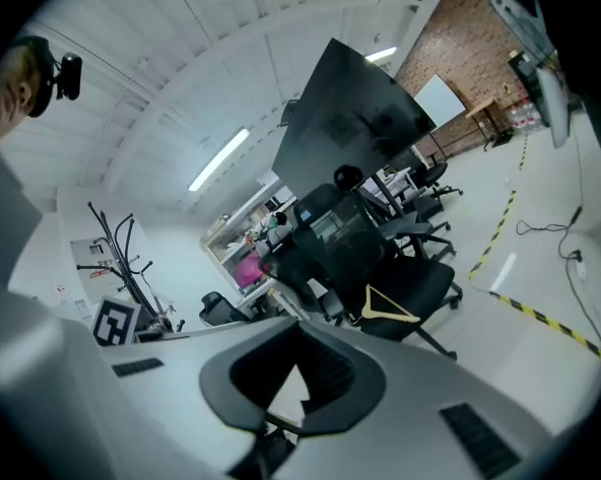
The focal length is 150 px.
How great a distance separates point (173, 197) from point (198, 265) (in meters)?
1.40

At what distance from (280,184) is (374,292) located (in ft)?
7.47

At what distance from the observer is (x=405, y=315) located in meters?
0.55

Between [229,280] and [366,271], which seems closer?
[366,271]

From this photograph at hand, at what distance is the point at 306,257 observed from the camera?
1175mm

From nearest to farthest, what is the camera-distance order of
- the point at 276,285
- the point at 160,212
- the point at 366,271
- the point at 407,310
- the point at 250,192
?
the point at 407,310 → the point at 366,271 → the point at 276,285 → the point at 160,212 → the point at 250,192

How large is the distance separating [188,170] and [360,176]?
2635mm

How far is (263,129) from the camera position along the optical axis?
2503mm

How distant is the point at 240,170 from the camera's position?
2.85 metres

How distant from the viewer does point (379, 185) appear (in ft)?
3.31

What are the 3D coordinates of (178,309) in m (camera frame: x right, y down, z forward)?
(-1.266, 0.728, 1.260)

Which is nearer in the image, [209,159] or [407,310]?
[407,310]

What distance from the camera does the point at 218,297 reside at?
1761 millimetres

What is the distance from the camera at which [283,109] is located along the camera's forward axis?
231.7 cm

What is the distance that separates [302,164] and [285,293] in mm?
1115

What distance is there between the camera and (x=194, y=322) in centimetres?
133.0

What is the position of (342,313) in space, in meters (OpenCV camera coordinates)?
(0.178, 0.308, 0.601)

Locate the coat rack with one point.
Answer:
(125, 238)
